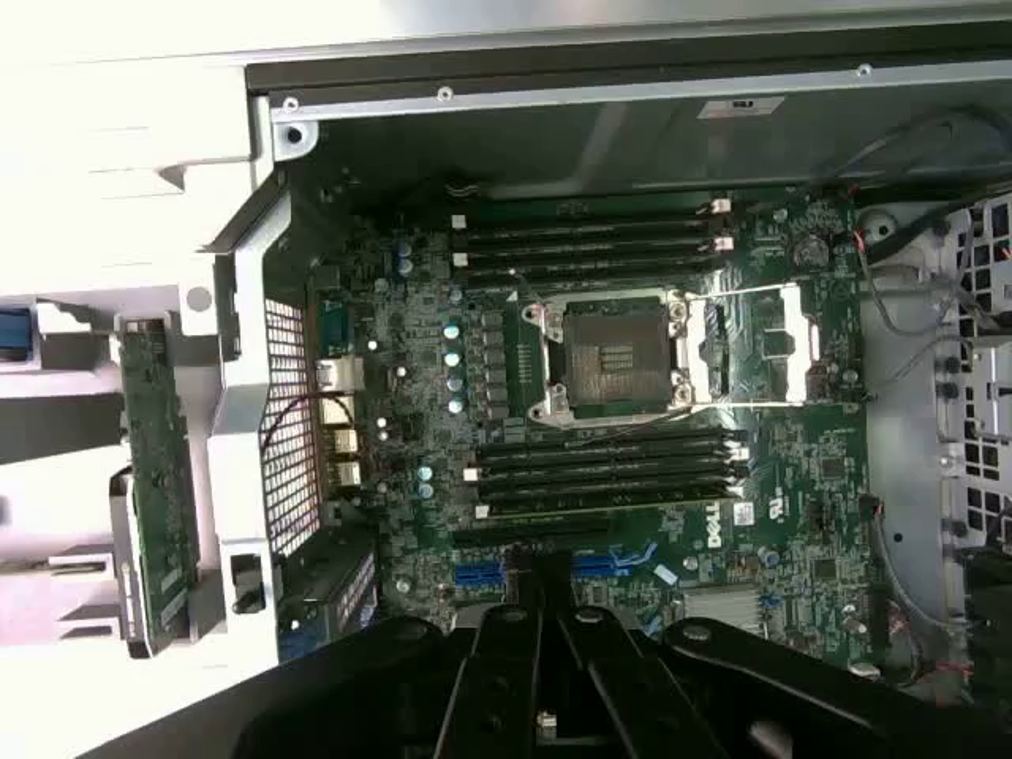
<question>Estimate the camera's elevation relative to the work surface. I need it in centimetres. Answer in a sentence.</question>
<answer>It's 36.4 cm up.</answer>
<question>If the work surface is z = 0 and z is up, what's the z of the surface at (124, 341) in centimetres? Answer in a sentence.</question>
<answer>It's 8.0 cm up.</answer>
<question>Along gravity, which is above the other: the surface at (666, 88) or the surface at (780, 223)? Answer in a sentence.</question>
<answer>The surface at (666, 88) is higher.</answer>
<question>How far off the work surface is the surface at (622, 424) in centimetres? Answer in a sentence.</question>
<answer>It's 1.6 cm up.</answer>
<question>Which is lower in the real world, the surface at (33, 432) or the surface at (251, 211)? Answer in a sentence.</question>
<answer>The surface at (33, 432) is lower.</answer>
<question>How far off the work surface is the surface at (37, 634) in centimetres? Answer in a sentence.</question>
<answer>It's 0.0 cm up.</answer>
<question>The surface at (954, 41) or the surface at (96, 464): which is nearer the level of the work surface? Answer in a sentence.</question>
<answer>It's the surface at (96, 464).</answer>
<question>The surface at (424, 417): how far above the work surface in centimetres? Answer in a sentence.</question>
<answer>Its height is 1.6 cm.</answer>
